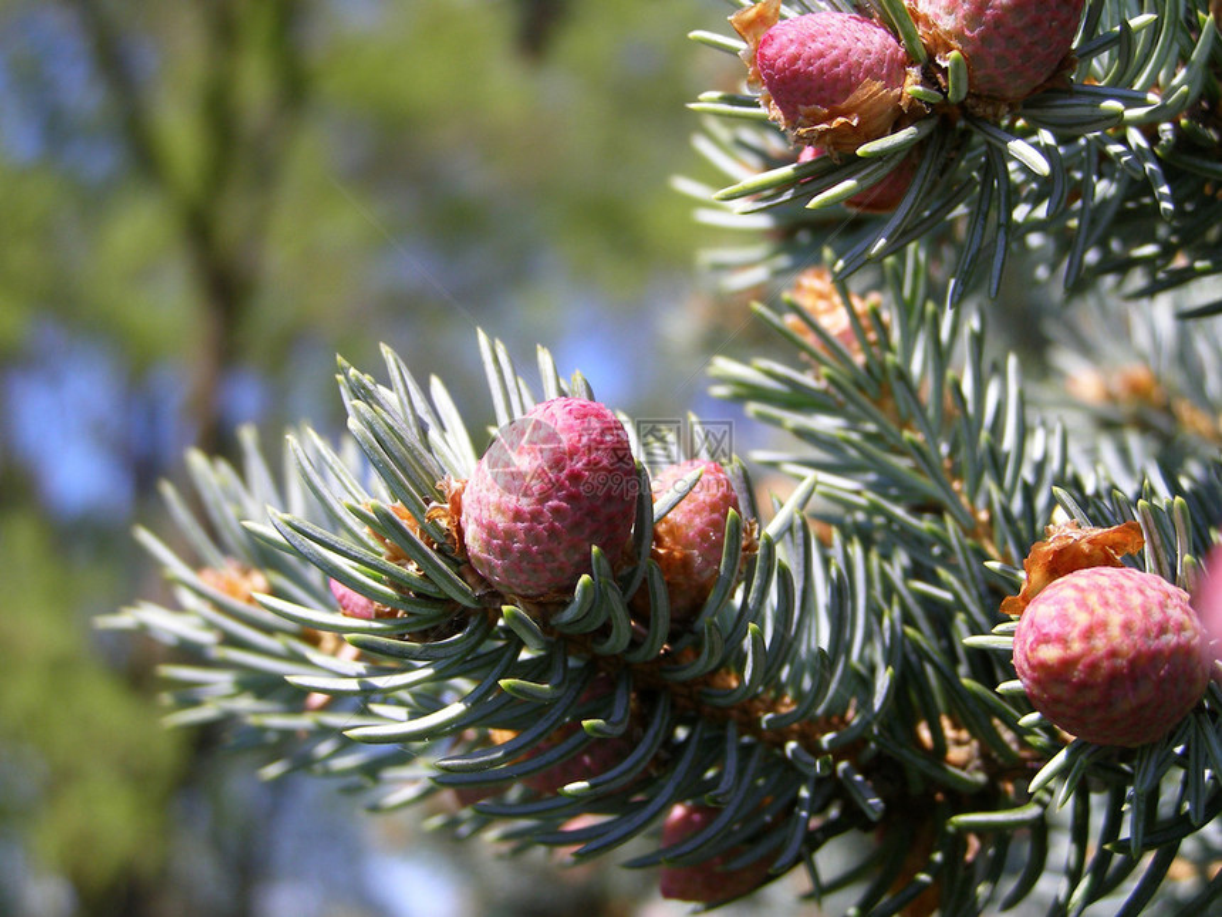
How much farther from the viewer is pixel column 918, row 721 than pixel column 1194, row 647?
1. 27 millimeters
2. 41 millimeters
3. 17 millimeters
2

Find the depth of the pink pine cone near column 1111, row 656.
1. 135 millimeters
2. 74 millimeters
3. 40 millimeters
1

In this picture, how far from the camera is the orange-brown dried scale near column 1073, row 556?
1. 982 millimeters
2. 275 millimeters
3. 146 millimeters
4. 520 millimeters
3

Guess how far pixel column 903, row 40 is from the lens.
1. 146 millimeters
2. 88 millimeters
1

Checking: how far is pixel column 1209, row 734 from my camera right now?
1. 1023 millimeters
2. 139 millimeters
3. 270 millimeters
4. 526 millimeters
2

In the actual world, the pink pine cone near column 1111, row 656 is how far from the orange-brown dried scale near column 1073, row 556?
14 millimeters

